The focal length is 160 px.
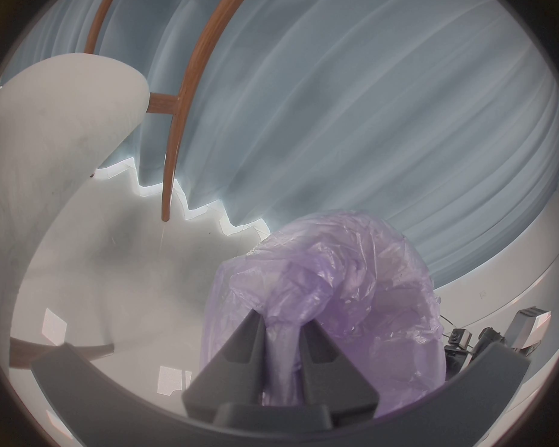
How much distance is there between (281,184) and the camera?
1.706ft

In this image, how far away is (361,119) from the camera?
1.167ft

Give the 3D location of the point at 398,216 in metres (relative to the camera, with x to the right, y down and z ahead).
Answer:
(0.493, -0.027, 0.553)

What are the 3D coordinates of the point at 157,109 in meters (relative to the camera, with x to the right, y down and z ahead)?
(-0.191, -0.180, 0.170)

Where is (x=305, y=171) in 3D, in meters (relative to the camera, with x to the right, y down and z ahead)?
(0.086, -0.173, 0.501)

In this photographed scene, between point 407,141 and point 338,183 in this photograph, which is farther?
point 338,183

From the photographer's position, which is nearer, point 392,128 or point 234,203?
point 392,128

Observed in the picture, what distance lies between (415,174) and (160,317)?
2.961ft

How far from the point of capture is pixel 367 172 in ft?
1.50

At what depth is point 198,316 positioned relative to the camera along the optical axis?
382 millimetres

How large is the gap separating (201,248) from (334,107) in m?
0.58

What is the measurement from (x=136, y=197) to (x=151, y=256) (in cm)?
22.4

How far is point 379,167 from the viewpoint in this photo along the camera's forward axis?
0.43m

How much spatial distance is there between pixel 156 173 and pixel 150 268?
30.2cm

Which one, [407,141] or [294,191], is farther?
[294,191]

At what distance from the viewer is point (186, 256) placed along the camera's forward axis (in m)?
0.45

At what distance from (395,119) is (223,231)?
0.68 meters

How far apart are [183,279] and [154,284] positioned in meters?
0.09

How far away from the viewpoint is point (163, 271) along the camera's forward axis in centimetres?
38.2

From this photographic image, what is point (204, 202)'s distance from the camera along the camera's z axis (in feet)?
1.73

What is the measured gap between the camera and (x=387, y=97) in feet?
0.95
